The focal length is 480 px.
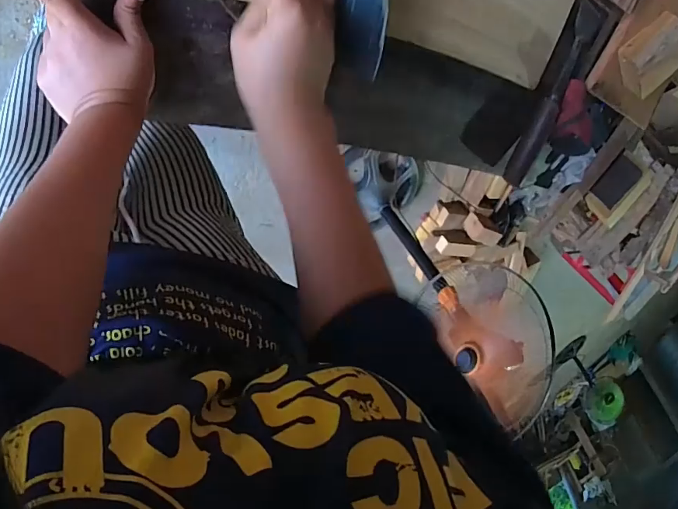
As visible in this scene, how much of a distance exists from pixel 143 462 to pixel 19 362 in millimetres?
80

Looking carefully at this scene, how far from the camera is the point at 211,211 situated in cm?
55.2

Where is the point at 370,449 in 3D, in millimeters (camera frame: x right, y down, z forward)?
(16, 78, 184)

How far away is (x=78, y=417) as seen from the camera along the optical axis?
0.13 metres

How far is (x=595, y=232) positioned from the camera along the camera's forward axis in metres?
1.51

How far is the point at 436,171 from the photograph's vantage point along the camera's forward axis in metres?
1.69

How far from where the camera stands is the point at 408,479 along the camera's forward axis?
18.4 cm

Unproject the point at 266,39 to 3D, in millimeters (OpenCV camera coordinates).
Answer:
(-44, -151, 309)

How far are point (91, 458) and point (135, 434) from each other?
0.02 meters

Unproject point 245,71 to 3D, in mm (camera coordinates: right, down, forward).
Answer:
(-63, -134, 325)

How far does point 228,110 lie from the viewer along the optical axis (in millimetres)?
399

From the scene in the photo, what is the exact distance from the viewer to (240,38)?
0.32 metres

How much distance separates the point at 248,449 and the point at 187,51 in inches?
12.30

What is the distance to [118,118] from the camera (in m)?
0.29

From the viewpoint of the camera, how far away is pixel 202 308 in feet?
1.04
